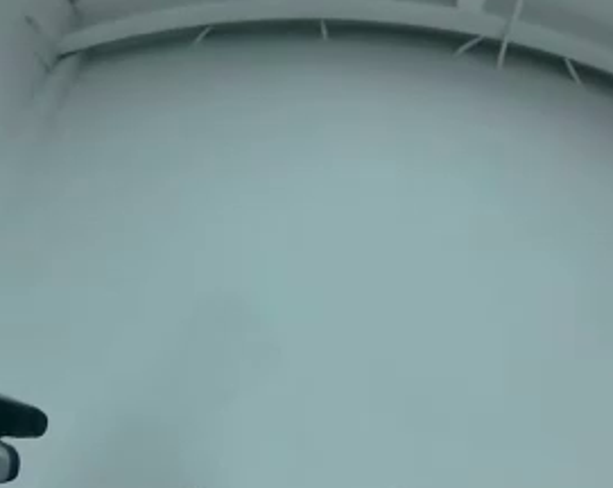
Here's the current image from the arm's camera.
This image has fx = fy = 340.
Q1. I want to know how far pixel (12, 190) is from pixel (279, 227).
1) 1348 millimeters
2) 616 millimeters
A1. 1

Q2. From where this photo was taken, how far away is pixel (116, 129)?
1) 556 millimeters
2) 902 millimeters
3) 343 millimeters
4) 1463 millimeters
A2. 4

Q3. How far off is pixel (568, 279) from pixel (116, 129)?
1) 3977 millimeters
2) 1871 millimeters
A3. 2

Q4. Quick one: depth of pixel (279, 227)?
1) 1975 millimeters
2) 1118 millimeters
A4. 2

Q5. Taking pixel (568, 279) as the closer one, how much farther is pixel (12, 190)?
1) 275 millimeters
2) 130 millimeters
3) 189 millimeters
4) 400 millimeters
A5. 4

